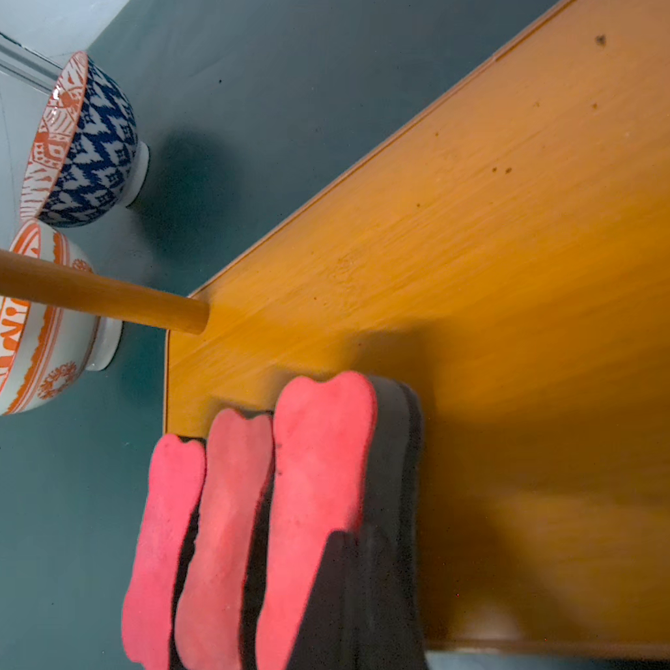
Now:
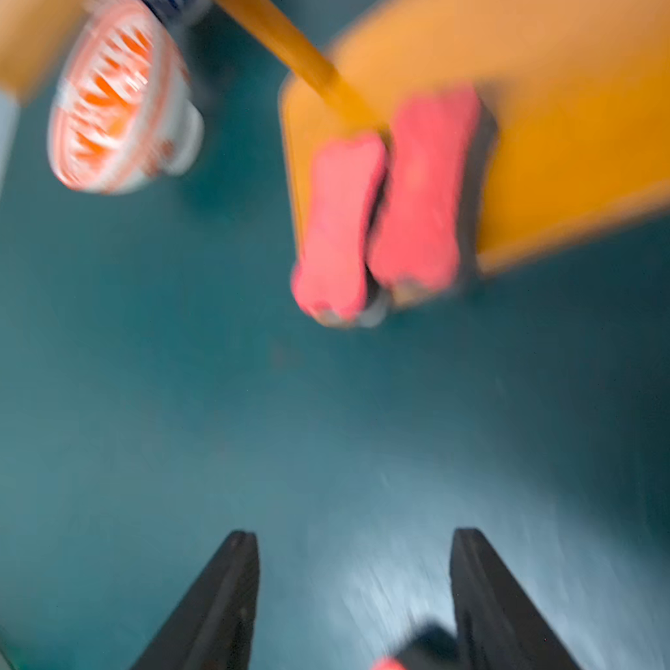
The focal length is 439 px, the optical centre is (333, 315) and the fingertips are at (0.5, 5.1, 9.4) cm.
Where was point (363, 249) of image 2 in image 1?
[173, 601]
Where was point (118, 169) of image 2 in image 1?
[7, 403]
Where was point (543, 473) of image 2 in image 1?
out of view
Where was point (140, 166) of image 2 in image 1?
[33, 394]
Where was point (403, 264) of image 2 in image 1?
[198, 657]
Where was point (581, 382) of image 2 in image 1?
out of view
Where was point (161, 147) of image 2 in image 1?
[55, 373]
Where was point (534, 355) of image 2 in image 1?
out of view
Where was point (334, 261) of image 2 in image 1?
[152, 601]
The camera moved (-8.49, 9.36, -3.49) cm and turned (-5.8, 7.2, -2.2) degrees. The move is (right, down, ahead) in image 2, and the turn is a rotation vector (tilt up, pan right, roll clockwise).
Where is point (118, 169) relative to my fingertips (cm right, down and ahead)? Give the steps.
In image 1: (7, 403)
Lens distortion: small
Without the rotation = (7, 403) rotated by (5.8, -7.2, 2.2) degrees = (-85, 350)
Shift in x = -85 - 118 = -203 px
Pixels from centre = -85 - 333 = -418 px
Depth = (focal length · move right - pixels from centre · move ahead) / shift = (439 · (-8.49) - (-418) · (-3.49)) / (-203) = (-3727.11 - 1458.82) / (-203) = -5185.93 / (-203) = 25.5 cm
Right of the camera ≈ -12.6 cm
Down from the camera ≈ -8.0 cm
From the fingertips = (right, down, depth) - fingertips = (-12.6, -8.0, 25.5) - (0.5, 5.1, 9.4) = (-13.1, -13.1, 16.1) cm
Would the fingertips close on that exact spot? no
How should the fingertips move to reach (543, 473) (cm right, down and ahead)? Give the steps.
In image 1: out of view, so can't triangulate
Estimated depth ≈ 15.1 cm
Right of the camera ≈ 7.2 cm
Down from the camera ≈ 5.1 cm
From the fingertips = (right, down, depth) - fingertips = (7.2, 5.1, 15.1) - (0.5, 5.1, 9.4) = (6.7, 0.0, 5.7) cm
Would the fingertips close on that exact spot? no
